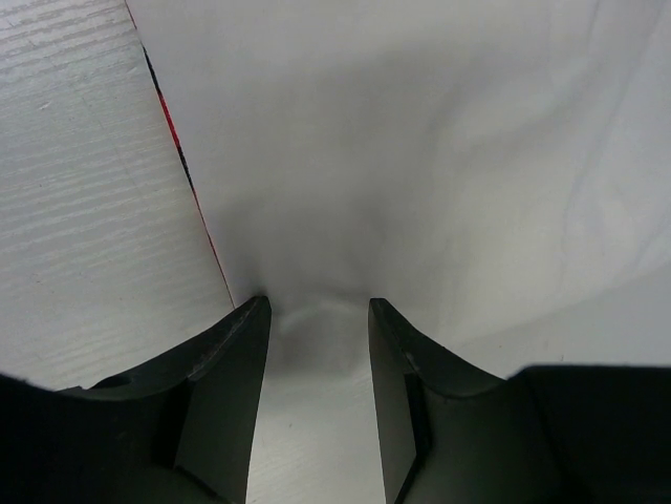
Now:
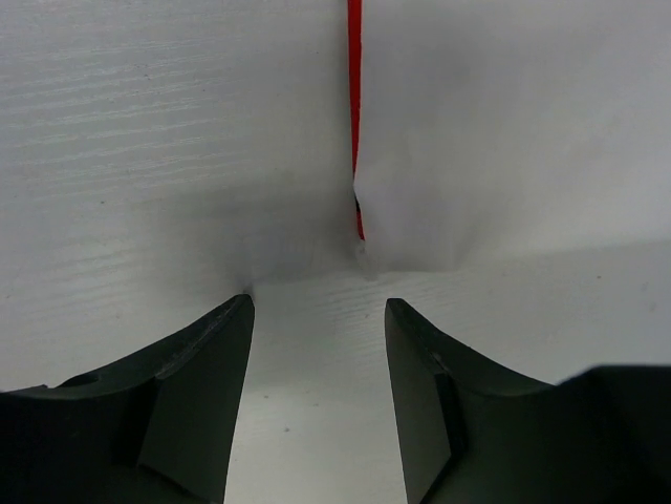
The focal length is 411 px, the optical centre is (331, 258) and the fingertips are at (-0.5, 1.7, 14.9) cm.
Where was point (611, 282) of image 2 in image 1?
[515, 348]
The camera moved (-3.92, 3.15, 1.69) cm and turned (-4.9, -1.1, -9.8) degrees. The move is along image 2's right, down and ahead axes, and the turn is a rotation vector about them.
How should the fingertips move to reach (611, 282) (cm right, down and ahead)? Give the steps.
In image 1: (515, 348)
Lens distortion: small
Corrected for the turn = (515, 348) rotated by (4.9, 1.1, 9.8) degrees = (506, 343)
Shift in x = 506 − 611 = -105 px
Pixels from centre = 506 − 331 = 175 px
Depth = (focal length × move right − pixels from centre × move ahead) / shift = (411 × (-3.92) − 175 × 1.69) / (-105) = (-1611.12 − 295.75) / (-105) = -1906.87 / (-105) = 18.2 cm
Right of the camera ≈ 12.6 cm
Down from the camera ≈ 1.1 cm
From the fingertips = (right, down, depth) − fingertips = (12.6, 1.1, 18.2) − (-0.5, 1.7, 14.9) = (13.1, -0.6, 3.3) cm
If I closed now, would that point be between the fingertips? no
